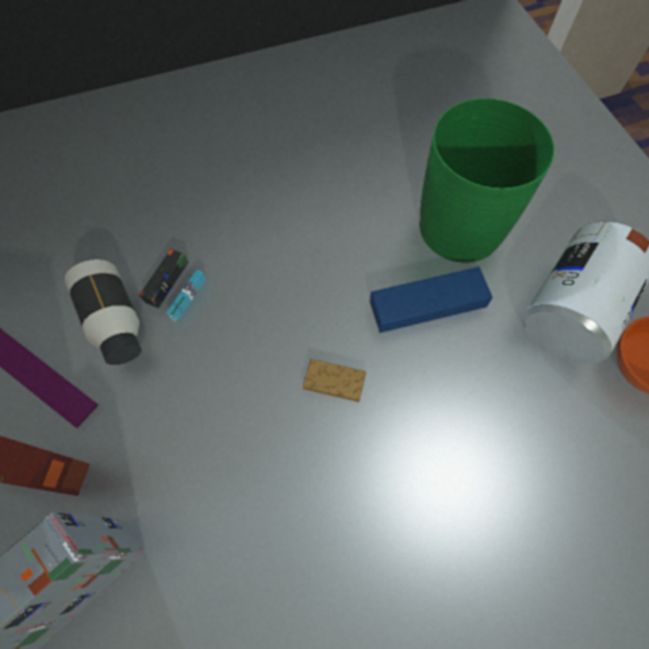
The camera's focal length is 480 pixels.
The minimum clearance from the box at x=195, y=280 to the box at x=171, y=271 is 16 mm.
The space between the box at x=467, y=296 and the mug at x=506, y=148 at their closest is 14 mm.
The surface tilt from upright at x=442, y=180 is 0 deg.
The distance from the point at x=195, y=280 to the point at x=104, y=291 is 76 mm.
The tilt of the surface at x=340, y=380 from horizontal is 0 deg.
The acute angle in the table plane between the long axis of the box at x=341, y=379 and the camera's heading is 72 deg.
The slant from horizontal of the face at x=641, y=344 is 0 deg.
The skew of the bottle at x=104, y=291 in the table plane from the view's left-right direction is 62 deg.
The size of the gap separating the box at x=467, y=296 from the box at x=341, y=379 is 42 mm.
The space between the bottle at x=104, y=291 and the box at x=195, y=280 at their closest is 23 mm.
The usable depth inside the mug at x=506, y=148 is 114 mm.
